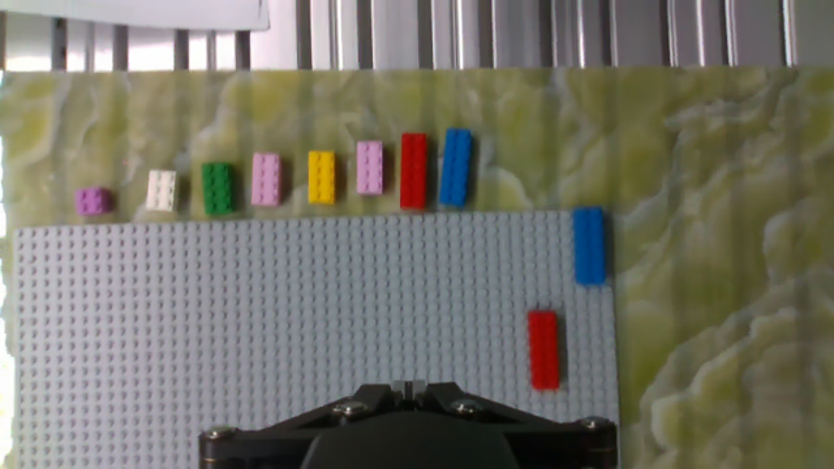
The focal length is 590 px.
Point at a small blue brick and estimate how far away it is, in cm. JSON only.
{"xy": [589, 216], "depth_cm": 36.9}
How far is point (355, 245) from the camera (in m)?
0.38
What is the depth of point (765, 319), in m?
0.38
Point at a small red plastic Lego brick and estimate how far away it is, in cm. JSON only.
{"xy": [542, 321], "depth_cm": 36.7}
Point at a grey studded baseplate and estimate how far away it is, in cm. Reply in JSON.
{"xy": [201, 325], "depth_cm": 37.3}
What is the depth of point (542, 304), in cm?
37.7
